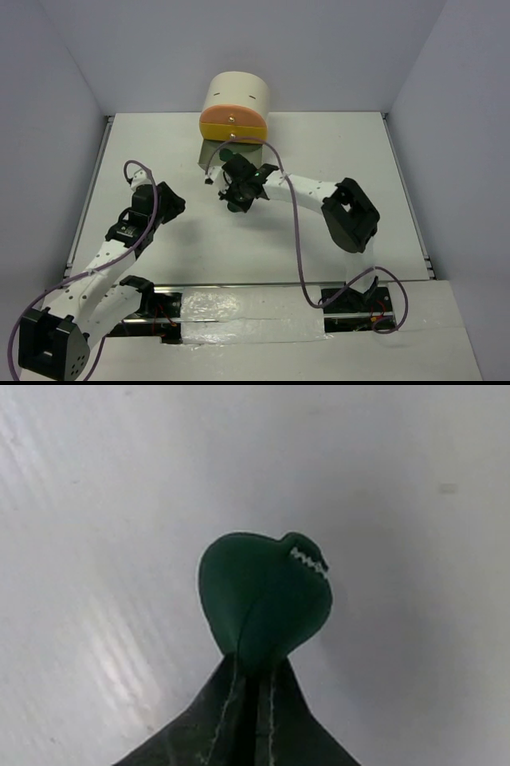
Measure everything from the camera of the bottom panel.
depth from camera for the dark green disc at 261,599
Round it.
13 cm
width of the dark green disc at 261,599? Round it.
3 cm
